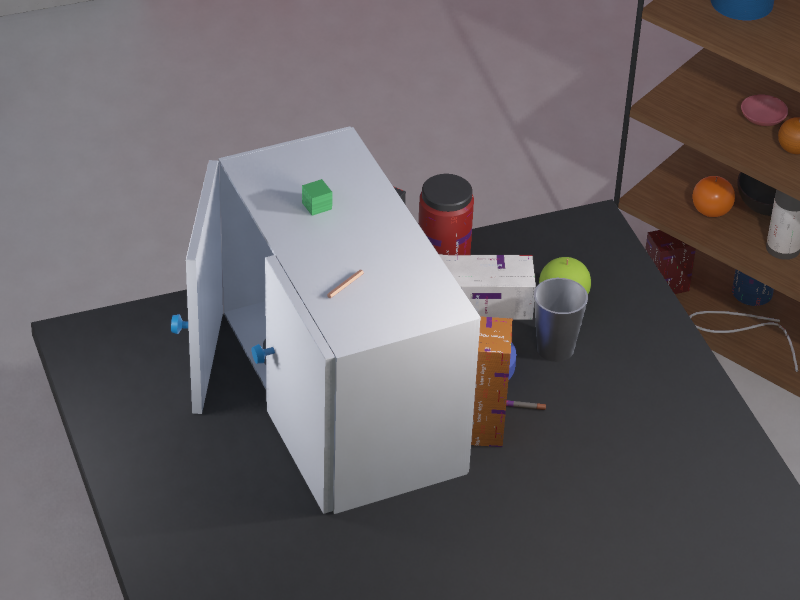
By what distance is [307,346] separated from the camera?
303.0cm

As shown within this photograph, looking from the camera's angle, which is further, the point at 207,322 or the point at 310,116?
the point at 310,116

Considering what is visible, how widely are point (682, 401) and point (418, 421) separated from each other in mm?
455

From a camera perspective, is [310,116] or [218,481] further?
[310,116]

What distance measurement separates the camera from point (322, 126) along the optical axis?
5.05 metres

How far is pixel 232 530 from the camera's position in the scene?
3142mm

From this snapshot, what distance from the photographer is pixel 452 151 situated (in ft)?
16.39

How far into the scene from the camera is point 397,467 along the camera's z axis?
10.372 feet

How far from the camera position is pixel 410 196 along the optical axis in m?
4.88

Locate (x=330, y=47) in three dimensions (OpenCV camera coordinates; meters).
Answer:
(-0.159, -0.578, 5.262)

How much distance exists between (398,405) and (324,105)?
6.919 feet

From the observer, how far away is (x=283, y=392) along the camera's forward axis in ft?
10.50

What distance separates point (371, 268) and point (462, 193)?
0.41 m

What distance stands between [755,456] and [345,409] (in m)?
0.63

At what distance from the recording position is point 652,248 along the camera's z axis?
15.065 feet

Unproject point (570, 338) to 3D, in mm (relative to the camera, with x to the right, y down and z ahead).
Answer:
(250, 57, 3376)

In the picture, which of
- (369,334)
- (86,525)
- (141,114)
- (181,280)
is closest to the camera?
(369,334)
